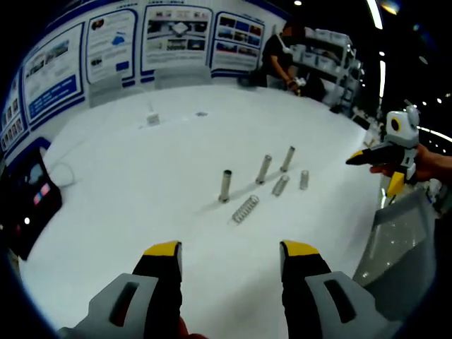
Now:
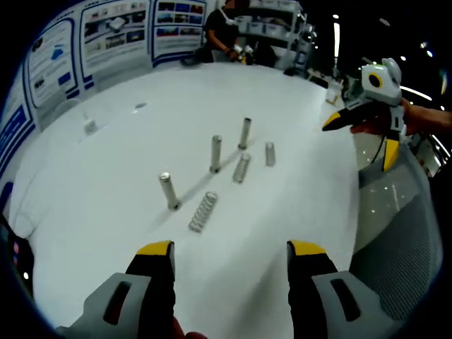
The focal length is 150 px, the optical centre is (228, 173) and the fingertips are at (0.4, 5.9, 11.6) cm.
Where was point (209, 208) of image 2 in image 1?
[250, 208]
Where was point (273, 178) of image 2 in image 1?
[303, 200]
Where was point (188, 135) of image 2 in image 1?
[242, 150]
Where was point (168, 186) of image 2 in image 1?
[227, 181]
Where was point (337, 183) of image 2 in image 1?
[354, 215]
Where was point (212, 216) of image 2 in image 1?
[251, 214]
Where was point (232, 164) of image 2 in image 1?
[273, 181]
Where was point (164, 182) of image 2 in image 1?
[226, 177]
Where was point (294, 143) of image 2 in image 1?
[326, 175]
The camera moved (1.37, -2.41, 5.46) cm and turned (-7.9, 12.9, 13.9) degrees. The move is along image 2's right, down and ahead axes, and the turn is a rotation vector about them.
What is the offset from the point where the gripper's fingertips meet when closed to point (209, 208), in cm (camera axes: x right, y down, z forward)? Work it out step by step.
In image 1: (250, 208)
Lens distortion: small
Without the rotation = (250, 208) rotated by (7.9, -12.9, -13.9) degrees = (221, 185)
Disparity in y = 185 - 208 = -23 px
Pixels from centre = 185 - 173 = 12 px
Depth = (focal length × move down - pixels from centre × move ahead) / disparity = (150 × (-2.41) - 12 × 5.46) / (-23) = (-361.5 - 65.52) / (-23) = -427.02 / (-23) = 18.6 cm
Right of the camera ≈ -2.4 cm
Down from the camera ≈ 4.5 cm
From the fingertips = (right, down, depth) - fingertips = (-2.4, 4.5, 18.6) - (0.4, 5.9, 11.6) = (-2.8, -1.4, 7.0) cm
Would the fingertips close on that exact spot? no
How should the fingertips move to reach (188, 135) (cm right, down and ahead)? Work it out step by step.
In image 1: (242, 150)
Lens distortion: too large to triangulate
Estimated depth ≈ 27.3 cm
Right of the camera ≈ -7.6 cm
Down from the camera ≈ -7.1 cm
From the fingertips = (right, down, depth) - fingertips = (-7.6, -7.1, 27.3) - (0.4, 5.9, 11.6) = (-8.0, -13.0, 15.7) cm
Would the fingertips close on that exact spot? no
